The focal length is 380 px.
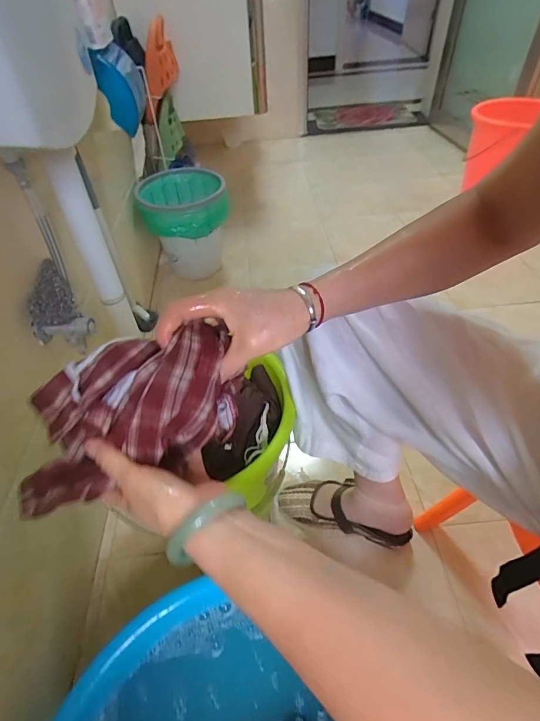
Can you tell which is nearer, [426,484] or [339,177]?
[426,484]

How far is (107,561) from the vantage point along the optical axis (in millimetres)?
690

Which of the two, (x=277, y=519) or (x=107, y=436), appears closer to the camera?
(x=107, y=436)

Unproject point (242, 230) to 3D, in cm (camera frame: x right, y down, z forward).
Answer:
(-10.5, -48.8, 144.7)

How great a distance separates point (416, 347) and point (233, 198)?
52.51 inches

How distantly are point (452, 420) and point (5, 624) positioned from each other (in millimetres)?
608

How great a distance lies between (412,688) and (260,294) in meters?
0.273

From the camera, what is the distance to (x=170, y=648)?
0.490 metres

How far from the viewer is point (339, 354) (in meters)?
0.450

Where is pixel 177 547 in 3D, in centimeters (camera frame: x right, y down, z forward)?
(-6.5, 13.0, 26.4)

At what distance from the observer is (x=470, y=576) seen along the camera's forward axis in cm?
66.4

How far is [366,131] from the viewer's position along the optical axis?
2043 millimetres

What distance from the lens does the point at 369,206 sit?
1.539 m

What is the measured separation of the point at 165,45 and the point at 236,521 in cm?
131.8

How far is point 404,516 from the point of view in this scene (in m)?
0.639

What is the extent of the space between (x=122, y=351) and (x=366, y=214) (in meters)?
1.396

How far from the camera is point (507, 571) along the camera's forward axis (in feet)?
1.405

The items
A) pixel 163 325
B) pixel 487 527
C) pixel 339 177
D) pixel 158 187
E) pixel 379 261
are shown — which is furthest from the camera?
pixel 339 177

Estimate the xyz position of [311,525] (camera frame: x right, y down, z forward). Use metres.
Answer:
(0.076, 0.307, 0.706)

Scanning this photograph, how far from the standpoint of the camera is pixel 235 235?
1403mm

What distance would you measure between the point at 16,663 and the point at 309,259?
1281 mm

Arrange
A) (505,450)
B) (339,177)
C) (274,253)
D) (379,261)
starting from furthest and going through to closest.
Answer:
1. (339,177)
2. (274,253)
3. (505,450)
4. (379,261)

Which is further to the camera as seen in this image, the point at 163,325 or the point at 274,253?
the point at 274,253
